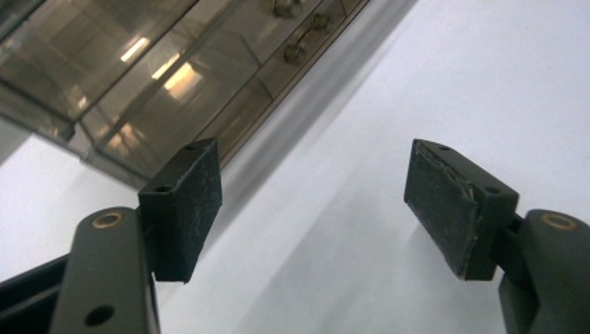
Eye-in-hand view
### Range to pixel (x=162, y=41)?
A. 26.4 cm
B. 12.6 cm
B.

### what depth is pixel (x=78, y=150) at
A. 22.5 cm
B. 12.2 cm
B.

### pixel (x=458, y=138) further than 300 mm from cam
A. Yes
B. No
B.

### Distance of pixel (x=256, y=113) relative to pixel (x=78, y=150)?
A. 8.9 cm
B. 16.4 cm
A.

